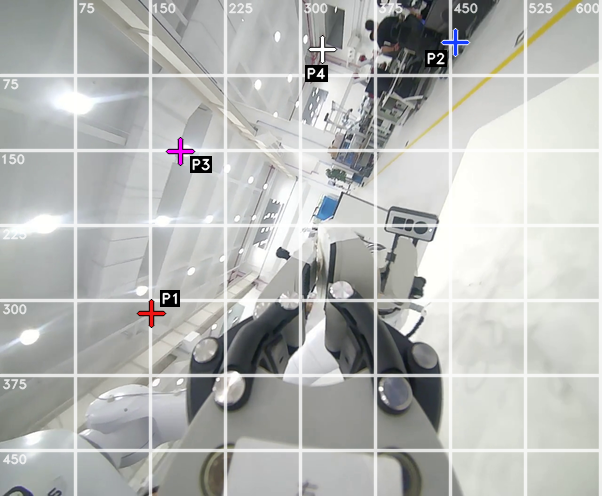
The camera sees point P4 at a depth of 19 ft.
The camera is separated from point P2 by 10 ft.
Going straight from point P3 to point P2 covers 15 ft.
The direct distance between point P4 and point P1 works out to 25 ft.
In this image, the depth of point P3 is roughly 12 ft.
